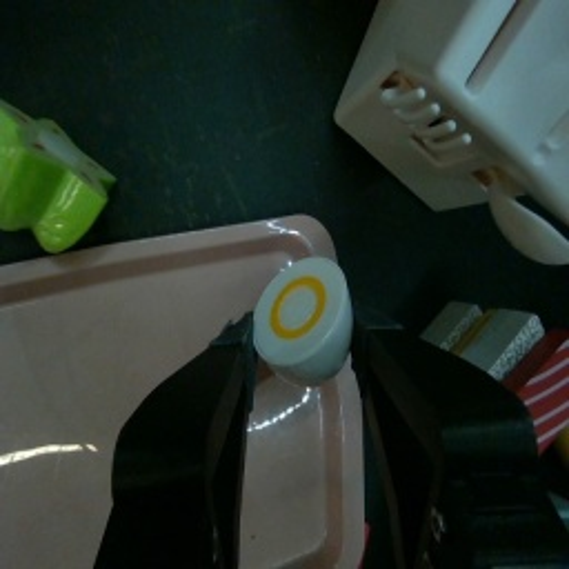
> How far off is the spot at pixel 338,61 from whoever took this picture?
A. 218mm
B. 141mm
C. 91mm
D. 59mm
A
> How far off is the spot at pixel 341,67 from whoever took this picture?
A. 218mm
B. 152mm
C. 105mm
A
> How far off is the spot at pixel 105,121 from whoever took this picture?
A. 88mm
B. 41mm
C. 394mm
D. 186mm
D
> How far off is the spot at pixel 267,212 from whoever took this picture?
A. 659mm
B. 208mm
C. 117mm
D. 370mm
B
